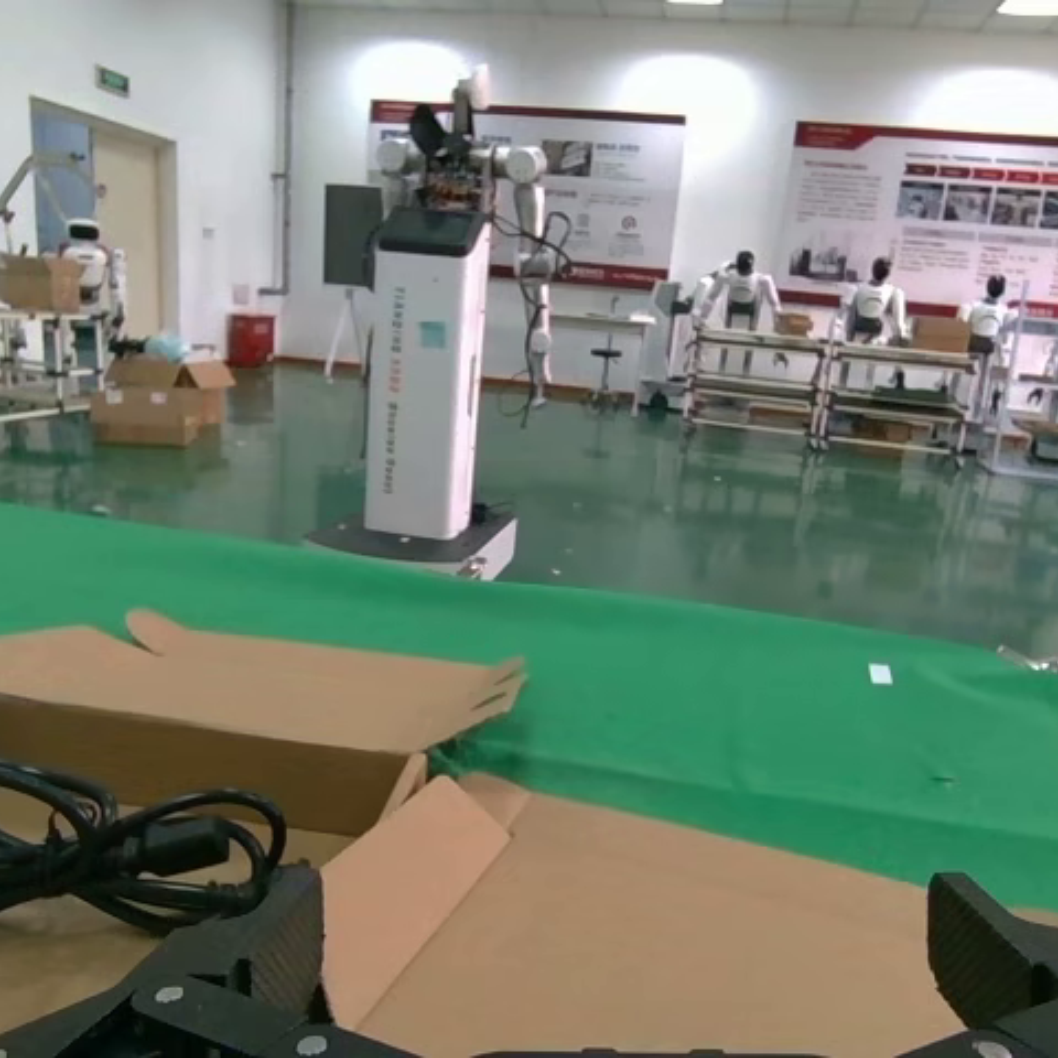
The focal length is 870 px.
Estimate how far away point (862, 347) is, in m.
5.919
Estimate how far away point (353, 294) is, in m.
6.964
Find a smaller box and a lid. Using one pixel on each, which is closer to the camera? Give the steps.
Smaller box: at (34, 285), depth ≈ 469.5 cm
Lid: at (303, 693), depth ≈ 54.7 cm
Comparison: 54.7 < 469.5
Answer: lid
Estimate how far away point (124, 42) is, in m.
5.647
